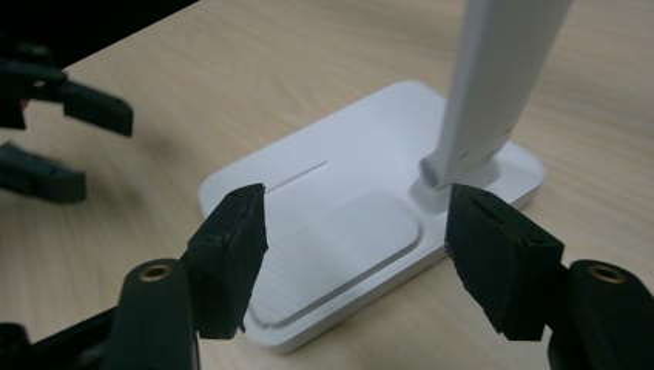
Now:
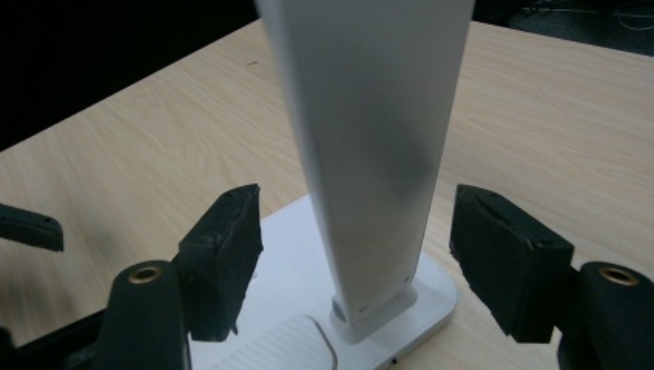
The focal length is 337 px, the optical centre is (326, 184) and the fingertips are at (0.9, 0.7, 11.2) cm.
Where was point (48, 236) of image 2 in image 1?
[119, 116]
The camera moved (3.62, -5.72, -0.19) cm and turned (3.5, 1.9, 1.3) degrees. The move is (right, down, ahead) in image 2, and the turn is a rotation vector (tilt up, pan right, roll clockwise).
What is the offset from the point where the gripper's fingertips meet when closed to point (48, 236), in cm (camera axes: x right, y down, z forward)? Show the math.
In image 1: (119, 116)
Lens distortion: small
Without the rotation = (119, 116) rotated by (-3.5, -1.9, -1.3) degrees = (104, 141)
Shift in y = 141 - 236 = -95 px
Pixels from centre = 141 - 184 = -43 px
Depth = (focal length · move down - pixels from centre · move ahead) / shift = (337 · (-5.72) - (-43) · (-0.19)) / (-95) = (-1927.64 - 8.17) / (-95) = -1935.81 / (-95) = 20.4 cm
Right of the camera ≈ -17.0 cm
Down from the camera ≈ 3.2 cm
From the fingertips = (right, down, depth) - fingertips = (-17.0, 3.2, 20.4) - (0.9, 0.7, 11.2) = (-17.9, 2.5, 9.2) cm
Between the fingers? no
